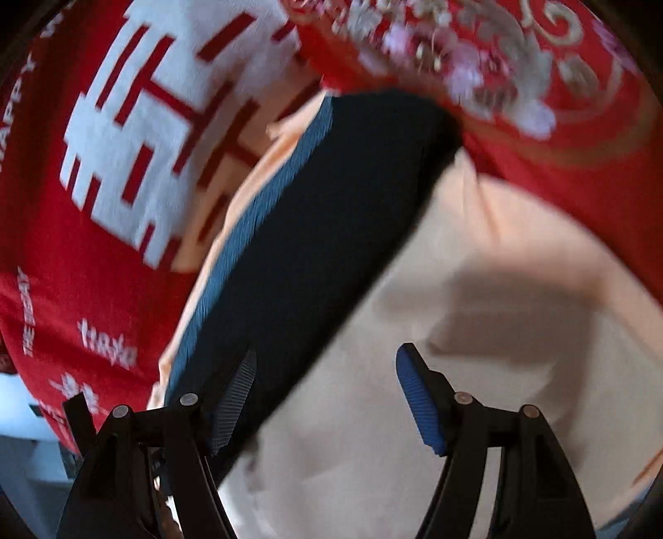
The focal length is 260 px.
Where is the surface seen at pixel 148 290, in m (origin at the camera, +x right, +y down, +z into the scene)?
(-0.257, 0.012, 0.310)

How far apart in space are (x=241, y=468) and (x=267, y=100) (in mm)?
418

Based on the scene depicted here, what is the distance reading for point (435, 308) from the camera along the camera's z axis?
133 mm

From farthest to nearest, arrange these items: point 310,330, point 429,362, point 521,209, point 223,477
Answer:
1. point 223,477
2. point 310,330
3. point 429,362
4. point 521,209

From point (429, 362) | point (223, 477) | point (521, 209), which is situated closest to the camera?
point (521, 209)

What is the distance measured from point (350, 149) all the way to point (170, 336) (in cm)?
41.8

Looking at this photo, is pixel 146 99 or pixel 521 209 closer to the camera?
pixel 521 209

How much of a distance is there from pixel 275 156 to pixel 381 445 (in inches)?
11.36

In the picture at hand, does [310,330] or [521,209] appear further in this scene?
[310,330]

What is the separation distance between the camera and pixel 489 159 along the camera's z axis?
10.5 centimetres

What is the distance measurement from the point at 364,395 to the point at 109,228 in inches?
13.35

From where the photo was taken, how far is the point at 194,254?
319 mm

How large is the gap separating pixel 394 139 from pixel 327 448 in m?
0.225

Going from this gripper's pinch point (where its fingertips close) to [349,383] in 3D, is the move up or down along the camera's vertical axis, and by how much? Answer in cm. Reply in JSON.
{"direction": "down", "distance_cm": 3.2}

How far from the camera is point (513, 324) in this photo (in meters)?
0.102

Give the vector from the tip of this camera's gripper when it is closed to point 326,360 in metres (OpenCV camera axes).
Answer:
(0.000, 0.020, 0.047)

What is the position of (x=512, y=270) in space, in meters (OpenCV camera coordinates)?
(0.094, -0.006, 0.103)

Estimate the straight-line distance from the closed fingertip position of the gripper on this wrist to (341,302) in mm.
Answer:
51

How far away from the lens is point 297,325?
0.195 metres

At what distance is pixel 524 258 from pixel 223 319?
26.9cm

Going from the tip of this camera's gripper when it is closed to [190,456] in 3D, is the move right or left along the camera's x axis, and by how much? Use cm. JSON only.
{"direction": "left", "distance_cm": 3.6}

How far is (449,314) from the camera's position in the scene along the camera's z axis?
0.127 m

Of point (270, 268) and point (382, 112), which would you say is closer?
point (382, 112)

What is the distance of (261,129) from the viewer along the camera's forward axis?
25.0cm

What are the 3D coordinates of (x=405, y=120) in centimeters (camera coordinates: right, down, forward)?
(5.3, -10.5, 13.7)

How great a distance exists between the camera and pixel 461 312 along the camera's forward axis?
0.403 ft

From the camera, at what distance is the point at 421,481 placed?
0.382ft
